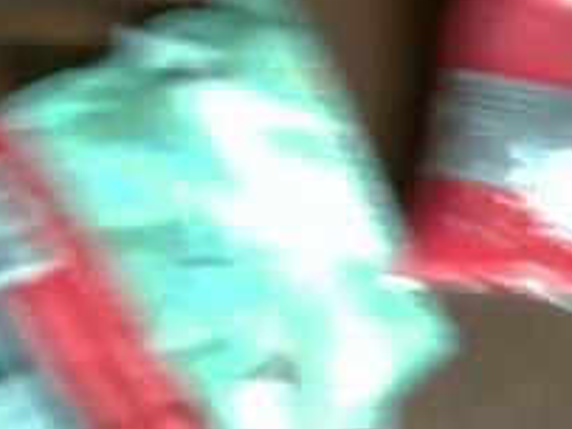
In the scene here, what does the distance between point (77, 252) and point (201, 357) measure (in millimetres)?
43

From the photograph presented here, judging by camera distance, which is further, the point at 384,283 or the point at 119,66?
the point at 384,283

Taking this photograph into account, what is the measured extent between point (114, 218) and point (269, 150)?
0.05 meters

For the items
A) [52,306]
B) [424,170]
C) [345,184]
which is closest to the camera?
[52,306]

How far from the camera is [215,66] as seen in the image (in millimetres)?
244

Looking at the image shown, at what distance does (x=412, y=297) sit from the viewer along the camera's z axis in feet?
0.93

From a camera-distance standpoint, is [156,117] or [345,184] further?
[345,184]

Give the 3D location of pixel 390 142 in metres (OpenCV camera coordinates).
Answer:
(0.034, -0.023, 0.293)

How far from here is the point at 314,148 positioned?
259 mm

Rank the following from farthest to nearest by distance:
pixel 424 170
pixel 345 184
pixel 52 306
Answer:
pixel 424 170 > pixel 345 184 > pixel 52 306

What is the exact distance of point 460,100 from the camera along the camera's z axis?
0.937 ft

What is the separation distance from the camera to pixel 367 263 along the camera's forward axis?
27.4 cm

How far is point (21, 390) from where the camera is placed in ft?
0.77

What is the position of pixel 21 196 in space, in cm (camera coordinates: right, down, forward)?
(-6.6, -0.5, 23.6)

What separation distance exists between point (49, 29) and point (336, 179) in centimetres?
8.8

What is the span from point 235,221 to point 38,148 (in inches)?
2.12

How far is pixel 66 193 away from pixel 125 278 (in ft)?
0.09

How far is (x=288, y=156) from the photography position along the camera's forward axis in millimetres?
256

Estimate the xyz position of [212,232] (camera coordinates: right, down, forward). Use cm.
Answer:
(-1.9, 0.5, 24.5)

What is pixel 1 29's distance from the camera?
24.2 centimetres

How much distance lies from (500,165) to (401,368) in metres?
0.07

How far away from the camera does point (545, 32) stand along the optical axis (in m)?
0.28

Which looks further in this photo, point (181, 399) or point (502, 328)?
point (502, 328)
